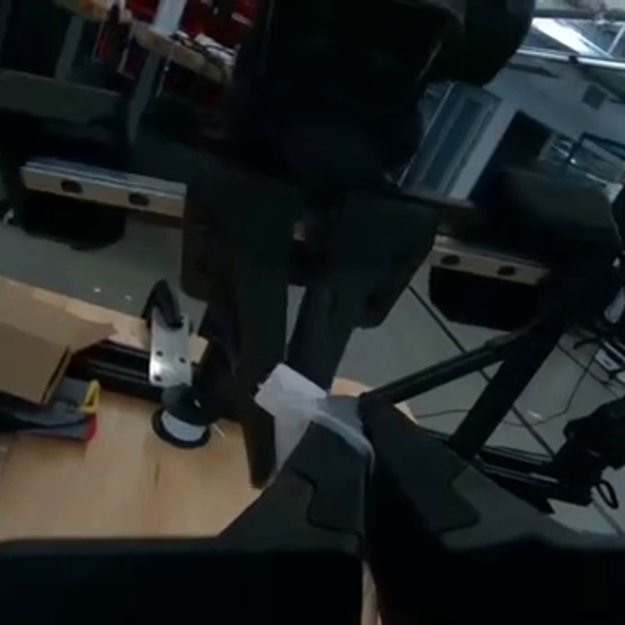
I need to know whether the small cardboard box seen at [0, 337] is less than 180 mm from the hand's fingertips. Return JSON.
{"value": false}
